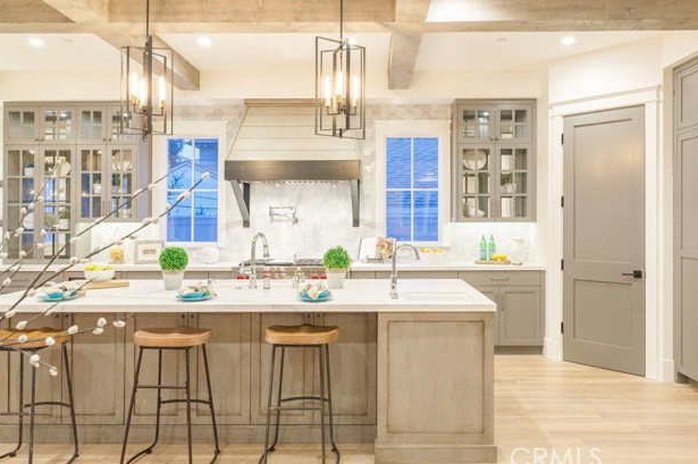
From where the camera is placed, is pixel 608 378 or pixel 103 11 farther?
pixel 608 378

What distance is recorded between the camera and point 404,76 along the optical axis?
5.29 m

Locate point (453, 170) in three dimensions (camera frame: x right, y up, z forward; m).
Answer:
(1.15, 0.68, 5.86)

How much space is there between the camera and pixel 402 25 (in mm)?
3884

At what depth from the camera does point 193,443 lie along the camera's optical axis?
10.9 ft

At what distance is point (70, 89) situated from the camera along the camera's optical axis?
5.87m

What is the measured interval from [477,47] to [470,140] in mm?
1075

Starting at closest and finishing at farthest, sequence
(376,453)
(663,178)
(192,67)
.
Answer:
1. (376,453)
2. (663,178)
3. (192,67)

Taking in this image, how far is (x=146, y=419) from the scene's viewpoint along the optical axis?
3340 millimetres

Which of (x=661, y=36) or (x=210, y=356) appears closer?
(x=210, y=356)

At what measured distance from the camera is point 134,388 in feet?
9.76

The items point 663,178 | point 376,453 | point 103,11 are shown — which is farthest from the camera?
point 663,178

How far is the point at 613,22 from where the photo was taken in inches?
150

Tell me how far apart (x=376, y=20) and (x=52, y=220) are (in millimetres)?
4380

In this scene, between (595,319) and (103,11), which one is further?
(595,319)

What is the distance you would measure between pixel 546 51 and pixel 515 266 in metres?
2.16

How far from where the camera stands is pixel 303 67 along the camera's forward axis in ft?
18.6

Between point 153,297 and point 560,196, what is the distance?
4.02 metres

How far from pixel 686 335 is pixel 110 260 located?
5786mm

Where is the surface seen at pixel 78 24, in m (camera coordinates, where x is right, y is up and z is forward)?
(-2.00, 1.53, 3.91)

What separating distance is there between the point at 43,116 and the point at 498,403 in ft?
18.2

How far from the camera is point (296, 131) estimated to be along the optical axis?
5601 mm

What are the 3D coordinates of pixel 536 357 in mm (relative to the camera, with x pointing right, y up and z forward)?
(1937, -1303, 5489)
